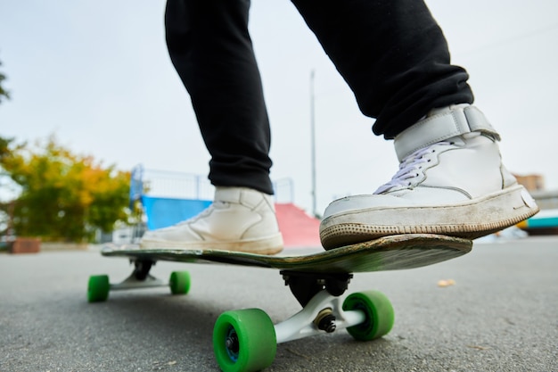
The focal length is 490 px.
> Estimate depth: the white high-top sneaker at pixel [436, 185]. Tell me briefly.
Close to 66.3cm.
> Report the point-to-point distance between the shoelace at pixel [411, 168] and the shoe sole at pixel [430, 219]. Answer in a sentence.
That's roughly 9.3cm.
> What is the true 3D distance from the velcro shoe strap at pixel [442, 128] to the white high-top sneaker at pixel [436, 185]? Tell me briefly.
Close to 8.6cm.
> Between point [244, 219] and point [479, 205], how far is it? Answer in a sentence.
They're about 47.9cm apart.
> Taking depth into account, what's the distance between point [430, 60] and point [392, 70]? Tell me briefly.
Looks like 5.2cm.
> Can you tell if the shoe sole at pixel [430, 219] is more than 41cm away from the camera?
Yep.
